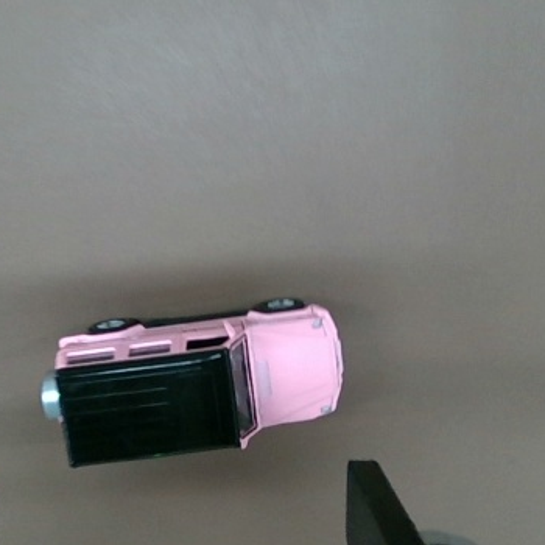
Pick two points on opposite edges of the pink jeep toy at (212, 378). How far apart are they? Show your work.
True span ≈ 13.0 cm
Endpoints: (42, 399), (342, 363)
Apparent span = √((342 - 42)² + (399 - 363)²) = 302 px
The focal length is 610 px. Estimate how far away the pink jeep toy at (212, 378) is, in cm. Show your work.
Distance from the camera = focal length · true span / apparent span = 610 · 13.0 / 302 = 26.3 cm
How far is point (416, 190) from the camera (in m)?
0.282
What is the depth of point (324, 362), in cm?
26.4
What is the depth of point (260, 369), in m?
0.260
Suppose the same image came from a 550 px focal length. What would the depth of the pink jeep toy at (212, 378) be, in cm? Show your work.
Distance from the camera = focal length · true span / apparent span = 550 · 13.0 / 302 = 23.7 cm
